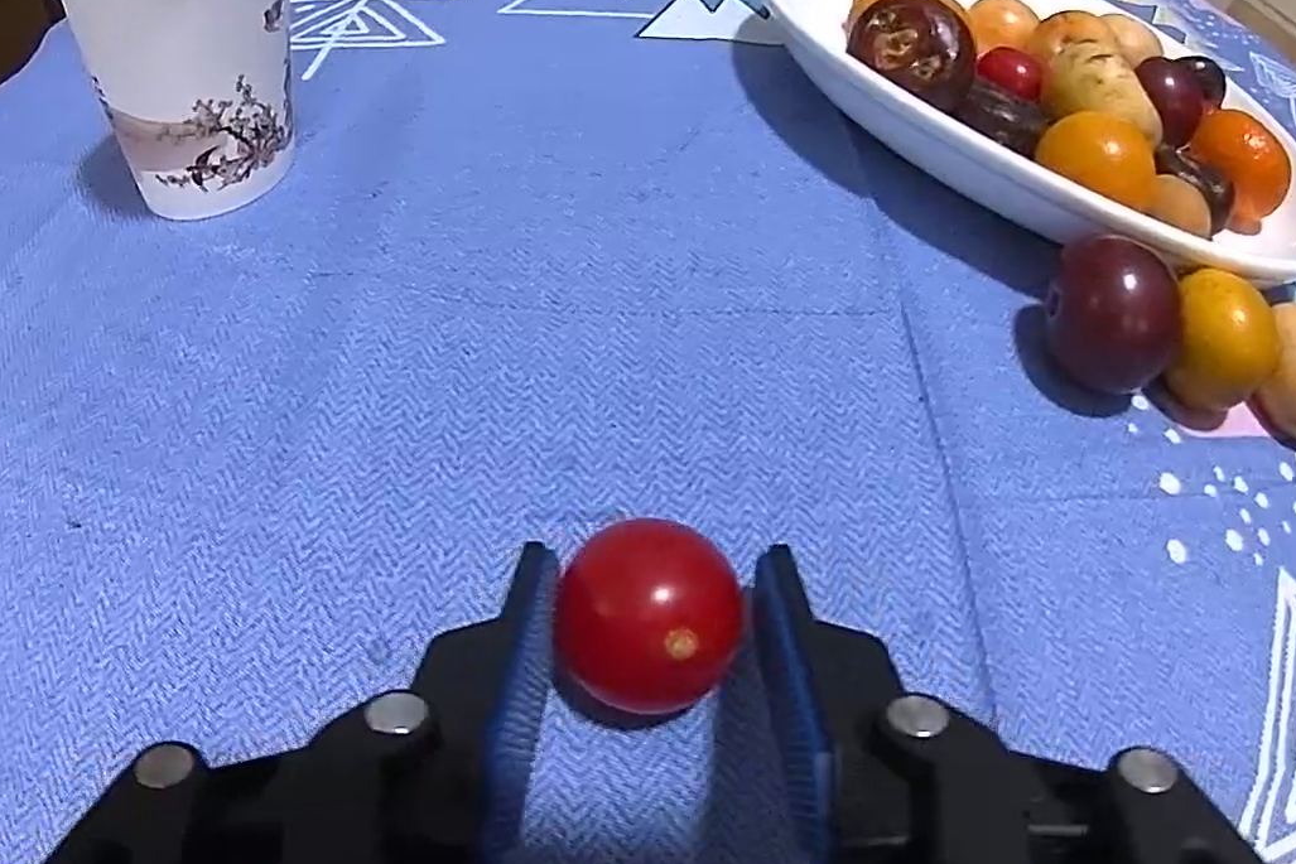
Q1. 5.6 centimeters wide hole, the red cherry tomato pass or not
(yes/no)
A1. Yes

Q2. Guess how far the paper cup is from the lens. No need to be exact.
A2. 15 centimeters

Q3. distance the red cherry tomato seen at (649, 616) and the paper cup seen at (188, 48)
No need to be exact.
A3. 17 centimeters

